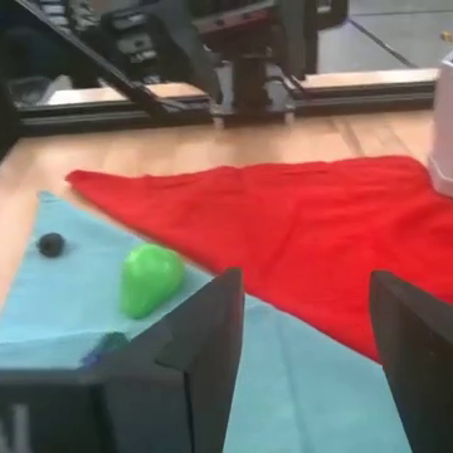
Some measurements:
### For my lab report, what is the width of the green cap located at (x=152, y=271)? [cm] Return JSON.
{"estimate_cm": 4.7}

### Which sits closer to the camera, the green cap located at (x=152, y=271) or the small dark ball located at (x=52, y=240), in this frame? Return JSON.
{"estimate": "green cap"}

